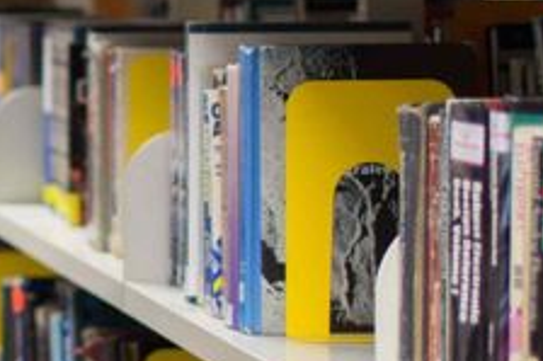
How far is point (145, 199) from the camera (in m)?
2.713
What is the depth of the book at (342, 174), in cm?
236.8
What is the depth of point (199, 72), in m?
2.525
